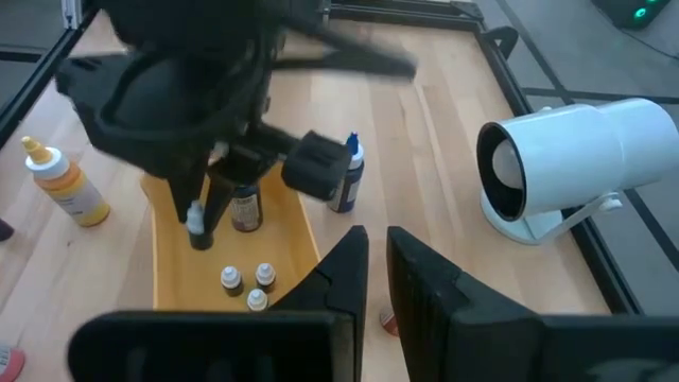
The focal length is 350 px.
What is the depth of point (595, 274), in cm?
40.5
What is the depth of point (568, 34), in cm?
266.4
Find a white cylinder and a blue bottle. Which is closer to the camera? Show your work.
White cylinder: at (592, 150), depth ~ 31.6 cm
Blue bottle: at (345, 200), depth ~ 39.9 cm
Compare the depths: 31.6 < 39.9
Closer to the camera: white cylinder
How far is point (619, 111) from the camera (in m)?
0.331
